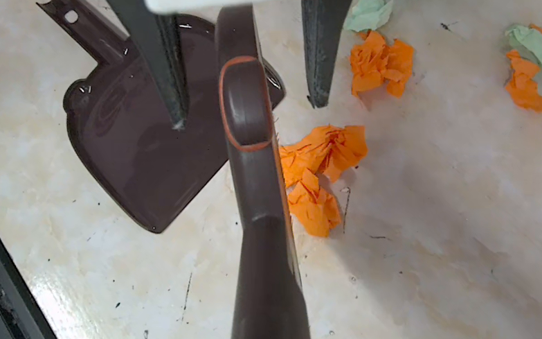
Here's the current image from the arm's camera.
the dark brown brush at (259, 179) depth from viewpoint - 15.5 centimetres.
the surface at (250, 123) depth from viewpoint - 15.3 centimetres.
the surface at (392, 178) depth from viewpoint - 38.7 centimetres.
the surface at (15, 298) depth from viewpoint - 37.1 centimetres.
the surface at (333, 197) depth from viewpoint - 38.0 centimetres.
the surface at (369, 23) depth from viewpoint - 41.0 centimetres.
